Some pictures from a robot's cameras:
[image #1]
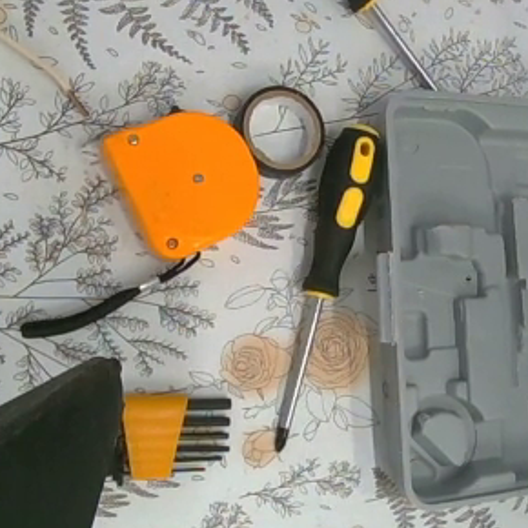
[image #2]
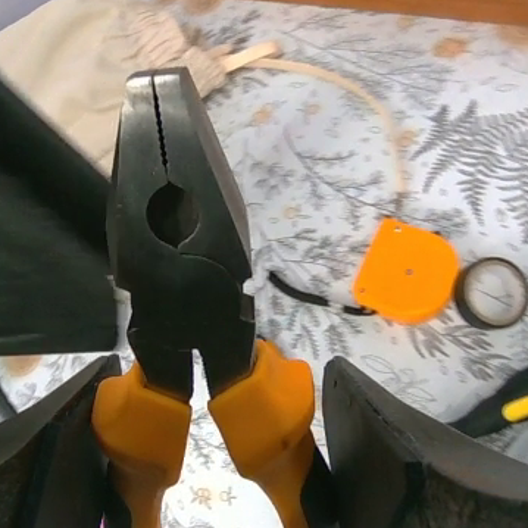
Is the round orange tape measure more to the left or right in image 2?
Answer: right
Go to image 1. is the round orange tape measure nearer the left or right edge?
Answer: left
